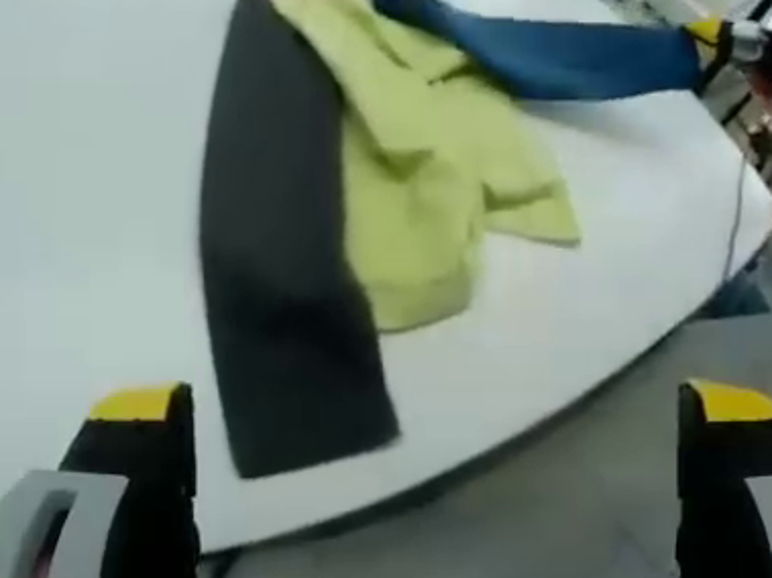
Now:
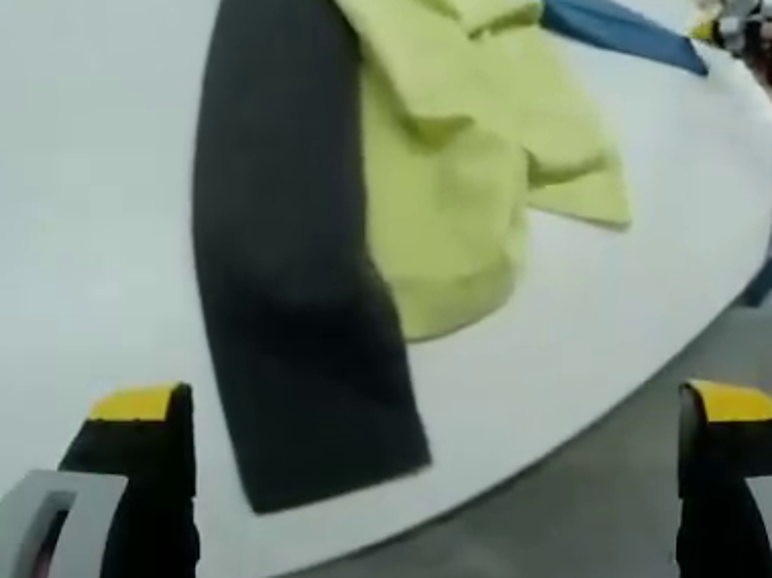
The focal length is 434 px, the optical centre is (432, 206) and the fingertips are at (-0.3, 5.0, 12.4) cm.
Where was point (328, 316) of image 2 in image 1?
[313, 309]
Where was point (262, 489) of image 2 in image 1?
[250, 456]
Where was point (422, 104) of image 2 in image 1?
[391, 140]
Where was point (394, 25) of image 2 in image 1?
[366, 74]
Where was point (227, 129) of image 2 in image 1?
[229, 160]
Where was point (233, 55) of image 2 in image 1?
[234, 98]
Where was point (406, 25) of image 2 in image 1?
[376, 74]
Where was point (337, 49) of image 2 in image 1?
[320, 94]
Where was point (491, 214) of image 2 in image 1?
[452, 229]
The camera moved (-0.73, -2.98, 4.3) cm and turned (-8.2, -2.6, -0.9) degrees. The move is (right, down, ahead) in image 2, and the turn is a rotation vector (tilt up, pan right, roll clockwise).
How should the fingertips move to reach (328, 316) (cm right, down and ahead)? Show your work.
Match in image 1: (313, 309)
Lens distortion: small
Without the rotation = (313, 309) rotated by (8.2, 2.6, 0.9) degrees = (335, 243)
Parallax in y = 243 - 316 = -73 px
Pixels from centre = 243 - 206 = 37 px
Depth = (focal length * move down - pixels from centre * move ahead) / parallax = (434 * (-2.98) - 37 * 4.3) / (-73) = (-1293.32 - 159.1) / (-73) = -1452.42 / (-73) = 19.9 cm
Right of the camera ≈ -5.0 cm
Down from the camera ≈ 5.3 cm
Offset = (right, down, depth) - fingertips = (-5.0, 5.3, 19.9) - (-0.3, 5.0, 12.4) = (-4.7, 0.3, 7.5) cm
Would closing now pinch that exact spot? no
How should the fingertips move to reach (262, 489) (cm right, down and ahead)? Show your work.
Match in image 1: (250, 456)
Lens distortion: too large to triangulate
Depth by eye ≈ 15.1 cm
Right of the camera ≈ -7.5 cm
Down from the camera ≈ 12.6 cm
Offset = (right, down, depth) - fingertips = (-7.5, 12.6, 15.1) - (-0.3, 5.0, 12.4) = (-7.2, 7.6, 2.7) cm
Would closing now pinch that exact spot? no
